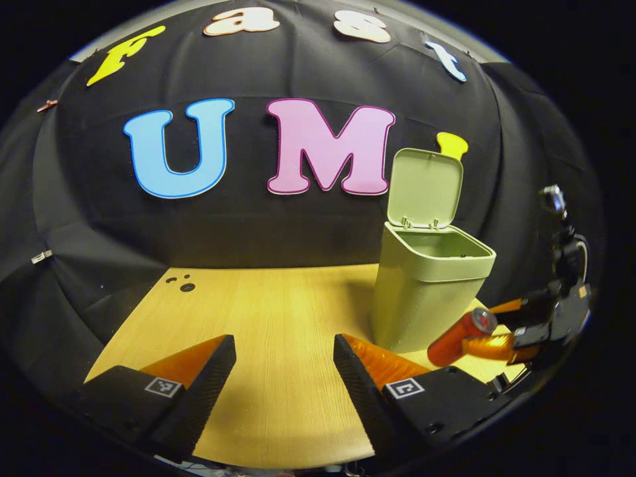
The camera sees point (242,388) at a depth of 285 mm.
The estimated distance from point (425,360) to point (242,388) is 400 mm.
A string stretched from point (315,175) to point (162,106) would measure 477 mm.
Comparing point (425,360) with point (342,344), the object at greater depth is point (425,360).
The estimated distance from point (423,203) to point (224,365) is 502 mm.
The z-distance from the camera to point (423,203) is 453 mm.
